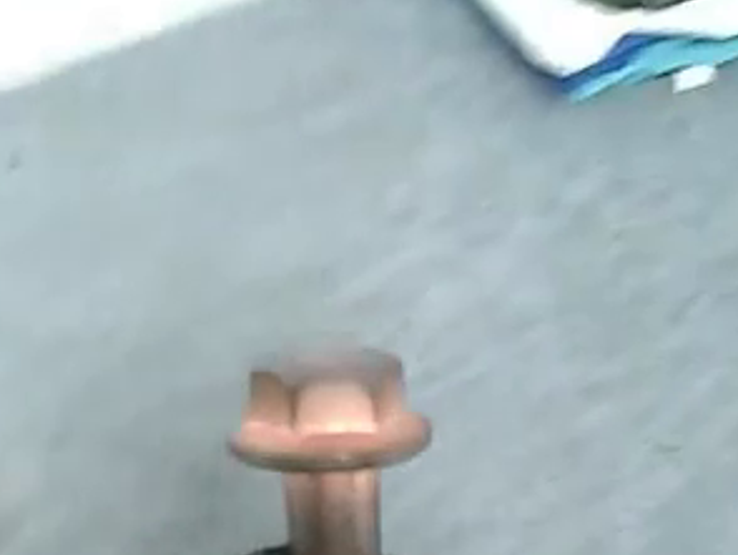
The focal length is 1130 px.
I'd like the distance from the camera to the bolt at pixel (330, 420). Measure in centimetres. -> 11.2cm
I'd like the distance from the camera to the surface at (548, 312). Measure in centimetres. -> 48.1cm
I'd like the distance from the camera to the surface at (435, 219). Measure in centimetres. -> 50.5cm
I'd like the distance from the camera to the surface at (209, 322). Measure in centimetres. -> 44.4cm
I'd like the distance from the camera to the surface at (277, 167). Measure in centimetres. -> 50.7cm
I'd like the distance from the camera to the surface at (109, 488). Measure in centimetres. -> 39.0cm
